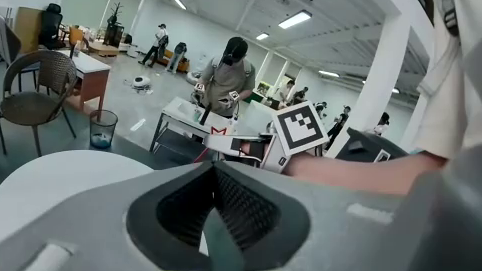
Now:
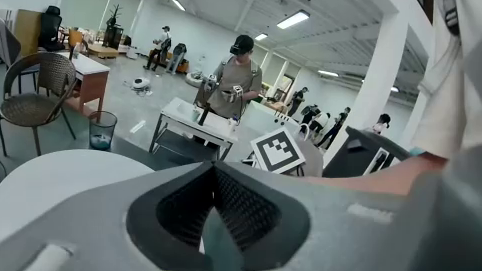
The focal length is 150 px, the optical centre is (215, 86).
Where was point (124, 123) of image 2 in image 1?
[124, 122]
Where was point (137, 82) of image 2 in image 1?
[137, 81]
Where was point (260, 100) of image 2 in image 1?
[260, 100]
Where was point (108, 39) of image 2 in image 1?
[109, 37]
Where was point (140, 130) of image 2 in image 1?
[140, 129]
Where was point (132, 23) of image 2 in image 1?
[133, 21]
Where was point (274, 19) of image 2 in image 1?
[276, 19]
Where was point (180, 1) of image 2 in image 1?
[181, 0]
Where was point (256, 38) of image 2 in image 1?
[257, 38]
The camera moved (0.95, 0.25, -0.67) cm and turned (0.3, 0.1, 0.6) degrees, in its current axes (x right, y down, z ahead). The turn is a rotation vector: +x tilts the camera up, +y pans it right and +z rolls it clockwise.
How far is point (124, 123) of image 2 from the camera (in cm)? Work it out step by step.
Match in image 1: (124, 122)
Lens distortion: too large to triangulate
Estimated depth ≈ 192.5 cm
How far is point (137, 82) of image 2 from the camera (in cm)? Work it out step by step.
Match in image 1: (137, 81)
Lens distortion: too large to triangulate
Estimated depth ≈ 311.6 cm
